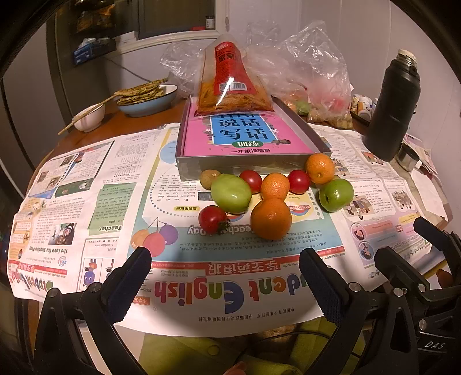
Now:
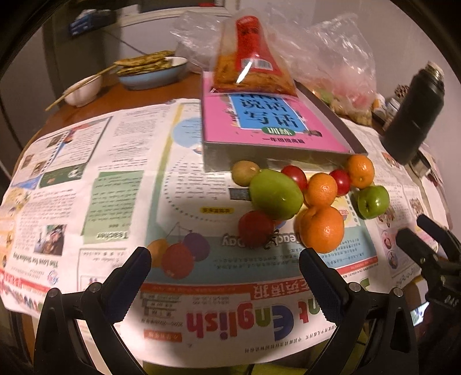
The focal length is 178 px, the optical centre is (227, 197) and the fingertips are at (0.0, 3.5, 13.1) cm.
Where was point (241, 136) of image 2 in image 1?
[212, 151]
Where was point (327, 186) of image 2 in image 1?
[275, 182]
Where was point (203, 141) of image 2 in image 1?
[176, 157]
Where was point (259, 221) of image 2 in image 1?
[213, 213]
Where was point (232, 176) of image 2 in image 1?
[200, 183]
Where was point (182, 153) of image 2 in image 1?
[166, 168]
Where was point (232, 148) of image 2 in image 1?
[201, 160]
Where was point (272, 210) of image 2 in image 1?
[225, 205]
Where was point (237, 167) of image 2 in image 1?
[202, 175]
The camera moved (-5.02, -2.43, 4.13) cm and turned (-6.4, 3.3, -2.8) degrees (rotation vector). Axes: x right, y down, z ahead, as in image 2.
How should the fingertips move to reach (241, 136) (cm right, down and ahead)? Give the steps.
Match in image 1: (212, 151)
Lens distortion: small
Without the rotation = (212, 151) rotated by (6.4, -3.3, 2.8) degrees = (204, 128)
Parallax in x = 204 − 241 = -37 px
Pixels from centre = 204 − 227 = -23 px
Depth = (focal length × move right − pixels from centre × move ahead) ÷ parallax = (178 × (-5.02) − (-23) × 4.13) ÷ (-37) = (-893.56 − (-94.99)) ÷ (-37) = -798.57 ÷ (-37) = 21.6 cm
Right of the camera ≈ 1.8 cm
Down from the camera ≈ -7.7 cm
From the fingertips = (right, down, depth) − fingertips = (1.8, -7.7, 21.6) − (0.0, 3.5, 13.1) = (1.8, -11.2, 8.5) cm
Would the fingertips close on that exact spot? no
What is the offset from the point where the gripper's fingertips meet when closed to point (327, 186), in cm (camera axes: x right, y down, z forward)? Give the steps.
Match in image 1: (275, 182)
Lens distortion: too large to triangulate
Depth ≈ 15.0 cm
Right of the camera ≈ 9.6 cm
Down from the camera ≈ -1.0 cm
From the fingertips = (right, down, depth) − fingertips = (9.6, -1.0, 15.0) − (0.0, 3.5, 13.1) = (9.6, -4.5, 1.9) cm
Would the fingertips close on that exact spot? no
